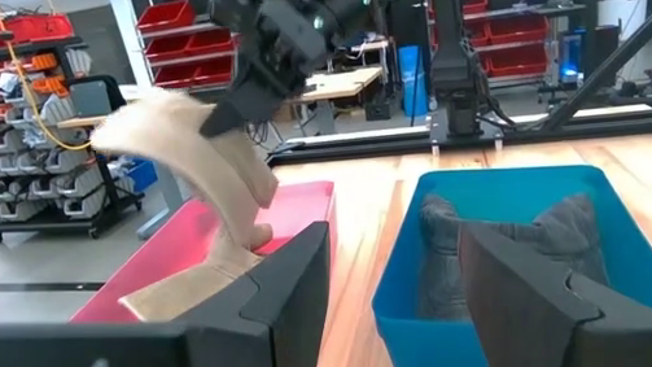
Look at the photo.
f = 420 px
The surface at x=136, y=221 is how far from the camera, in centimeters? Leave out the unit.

325.7

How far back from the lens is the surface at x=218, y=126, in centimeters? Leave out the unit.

36.8

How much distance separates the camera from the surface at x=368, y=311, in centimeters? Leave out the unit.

39.3

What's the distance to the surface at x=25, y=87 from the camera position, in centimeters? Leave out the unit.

264.1

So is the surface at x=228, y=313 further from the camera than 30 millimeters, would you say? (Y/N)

Y.

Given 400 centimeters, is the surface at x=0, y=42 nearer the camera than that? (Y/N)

Y.

